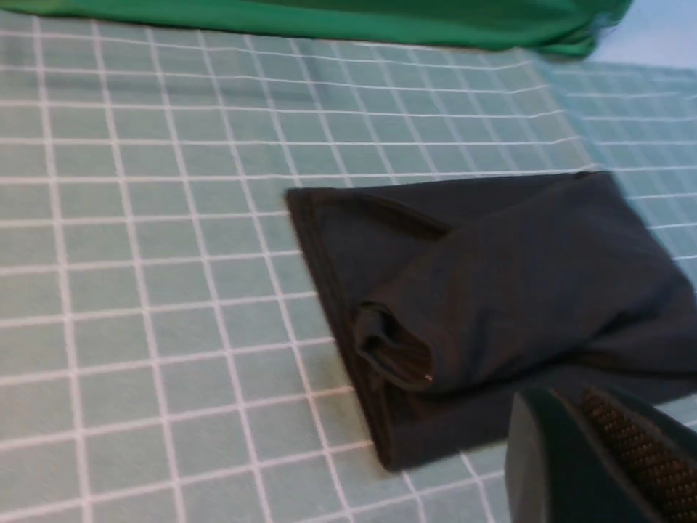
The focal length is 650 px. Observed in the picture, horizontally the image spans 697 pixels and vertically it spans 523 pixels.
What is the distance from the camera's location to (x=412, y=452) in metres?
0.428

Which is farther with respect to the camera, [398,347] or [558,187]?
[558,187]

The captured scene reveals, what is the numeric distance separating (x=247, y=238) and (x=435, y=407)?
18.5 cm

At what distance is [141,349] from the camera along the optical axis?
16.01 inches

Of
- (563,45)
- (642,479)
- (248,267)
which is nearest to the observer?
(642,479)

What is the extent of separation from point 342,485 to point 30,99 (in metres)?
0.369

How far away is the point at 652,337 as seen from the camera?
534mm

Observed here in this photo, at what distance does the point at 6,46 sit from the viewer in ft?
1.709

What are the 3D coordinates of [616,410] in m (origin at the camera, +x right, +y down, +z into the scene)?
(0.041, 0.023, 0.103)

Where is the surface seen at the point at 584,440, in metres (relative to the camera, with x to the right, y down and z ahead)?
(0.033, 0.025, 0.093)

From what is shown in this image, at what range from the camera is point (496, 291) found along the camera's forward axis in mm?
499

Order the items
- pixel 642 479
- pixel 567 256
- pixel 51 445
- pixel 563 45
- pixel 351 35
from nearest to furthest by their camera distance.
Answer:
pixel 642 479
pixel 51 445
pixel 567 256
pixel 351 35
pixel 563 45

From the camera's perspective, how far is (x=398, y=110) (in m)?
0.672

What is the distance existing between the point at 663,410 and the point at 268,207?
360mm

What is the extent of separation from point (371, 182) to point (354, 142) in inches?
1.97

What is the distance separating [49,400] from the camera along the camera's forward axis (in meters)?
0.367

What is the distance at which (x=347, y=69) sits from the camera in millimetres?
682

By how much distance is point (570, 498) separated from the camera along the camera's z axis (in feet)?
0.264

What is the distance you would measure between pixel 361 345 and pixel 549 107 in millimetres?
480

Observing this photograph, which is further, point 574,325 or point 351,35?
point 351,35

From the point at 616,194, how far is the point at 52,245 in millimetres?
518

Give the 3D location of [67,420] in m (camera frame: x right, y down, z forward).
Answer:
(-0.159, 0.090, 0.363)

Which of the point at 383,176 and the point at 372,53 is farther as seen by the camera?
the point at 372,53
